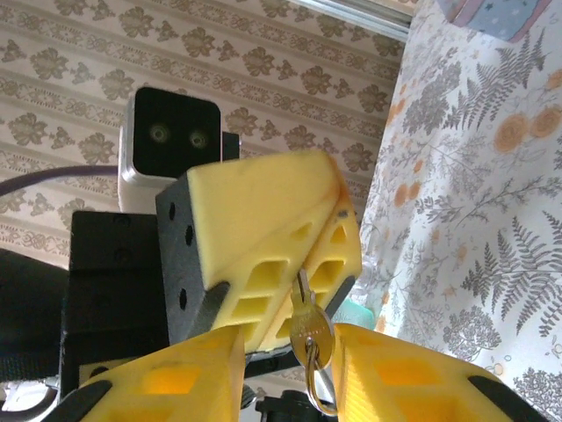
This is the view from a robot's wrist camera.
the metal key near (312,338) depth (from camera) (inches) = 3.4
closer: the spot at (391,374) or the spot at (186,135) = spot at (391,374)
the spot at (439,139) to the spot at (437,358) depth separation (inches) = 15.9
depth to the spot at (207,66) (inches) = 29.2
